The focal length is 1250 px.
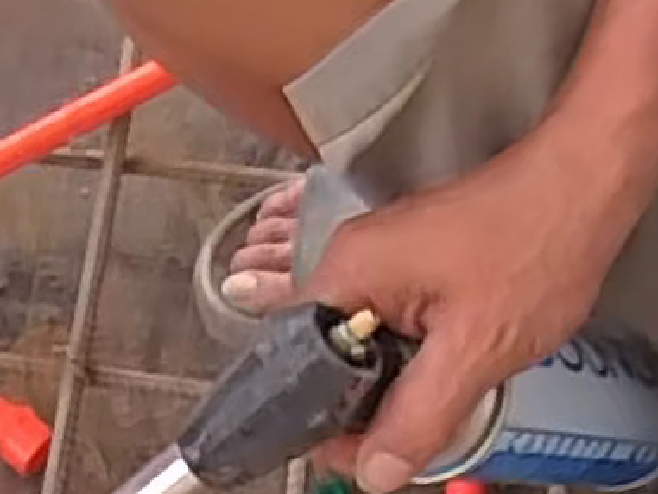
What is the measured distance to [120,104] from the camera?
0.78 m

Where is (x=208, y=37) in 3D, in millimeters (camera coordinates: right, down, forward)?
(-40, -69, 420)

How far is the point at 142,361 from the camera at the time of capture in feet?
2.68

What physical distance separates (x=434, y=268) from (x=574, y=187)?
0.167ft

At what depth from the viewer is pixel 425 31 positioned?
41.9 centimetres

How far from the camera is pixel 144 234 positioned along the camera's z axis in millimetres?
841

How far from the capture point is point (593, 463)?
0.51 metres

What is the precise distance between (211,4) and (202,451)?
0.470ft

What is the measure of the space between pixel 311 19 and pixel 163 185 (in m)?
0.43

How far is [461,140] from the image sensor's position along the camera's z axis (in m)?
0.46

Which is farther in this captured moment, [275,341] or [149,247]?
[149,247]

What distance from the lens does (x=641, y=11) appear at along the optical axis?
0.41 meters

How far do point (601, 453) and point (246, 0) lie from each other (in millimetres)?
233

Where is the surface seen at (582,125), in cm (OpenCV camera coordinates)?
(8.0, -3.8, 41.4)

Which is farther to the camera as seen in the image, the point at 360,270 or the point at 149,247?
the point at 149,247

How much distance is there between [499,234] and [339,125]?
0.07 metres

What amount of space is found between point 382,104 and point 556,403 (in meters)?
0.15

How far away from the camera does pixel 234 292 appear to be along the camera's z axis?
72.3 centimetres

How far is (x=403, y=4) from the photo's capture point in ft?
1.36

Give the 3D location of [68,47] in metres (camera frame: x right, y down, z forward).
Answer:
(-0.187, -0.142, 0.894)
